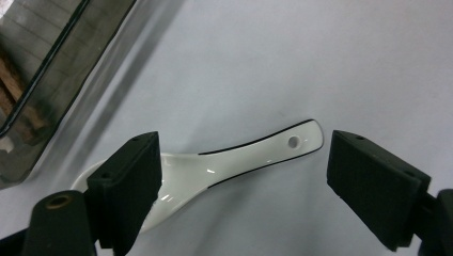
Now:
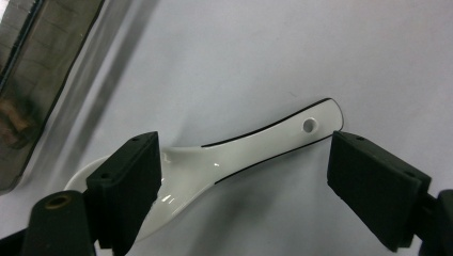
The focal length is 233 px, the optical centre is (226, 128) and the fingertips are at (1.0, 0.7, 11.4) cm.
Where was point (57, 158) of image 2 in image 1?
[65, 156]
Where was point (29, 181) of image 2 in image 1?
[37, 176]
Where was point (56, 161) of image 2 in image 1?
[64, 159]
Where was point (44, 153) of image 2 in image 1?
[54, 150]
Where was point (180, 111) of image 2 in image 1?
[182, 121]
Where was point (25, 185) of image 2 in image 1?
[32, 179]
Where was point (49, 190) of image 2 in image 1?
[54, 186]
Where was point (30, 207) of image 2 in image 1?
[32, 206]
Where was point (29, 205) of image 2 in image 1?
[33, 200]
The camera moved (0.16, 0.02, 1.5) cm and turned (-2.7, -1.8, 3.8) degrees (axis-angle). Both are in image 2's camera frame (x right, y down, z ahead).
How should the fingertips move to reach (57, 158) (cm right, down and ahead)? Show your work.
In image 1: (65, 156)
Lens distortion: small
Corrected for the turn = (65, 156) rotated by (2.7, 1.8, -3.8) degrees = (78, 155)
Shift in x = 78 - 57 = 21 px
Pixels from centre = 78 - 226 = -148 px
Depth = (focal length × move right - pixels from centre × move ahead) / shift = (233 × 0.16 - (-148) × 1.5) / 21 = (37.28 - (-222)) / 21 = 259.28 / 21 = 12.3 cm
Right of the camera ≈ -9.1 cm
Down from the camera ≈ 1.6 cm
Offset = (right, down, depth) - fingertips = (-9.1, 1.6, 12.3) - (1.0, 0.7, 11.4) = (-10.1, 0.9, 0.9) cm
Would closing now pinch that exact spot? no
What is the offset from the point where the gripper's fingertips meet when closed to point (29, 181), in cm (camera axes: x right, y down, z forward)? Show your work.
In image 1: (37, 176)
Lens distortion: small
Corrected for the turn = (37, 176) rotated by (2.7, 1.8, -3.8) degrees = (54, 175)
Shift in x = 54 - 29 = 25 px
Pixels from centre = 54 - 226 = -172 px
Depth = (focal length × move right - pixels from centre × move ahead) / shift = (233 × 0.16 - (-172) × 1.5) / 25 = (37.28 - (-258)) / 25 = 295.28 / 25 = 11.8 cm
Right of the camera ≈ -10.1 cm
Down from the camera ≈ 2.8 cm
Offset = (right, down, depth) - fingertips = (-10.1, 2.8, 11.8) - (1.0, 0.7, 11.4) = (-11.1, 2.1, 0.4) cm
Would closing now pinch that exact spot? no
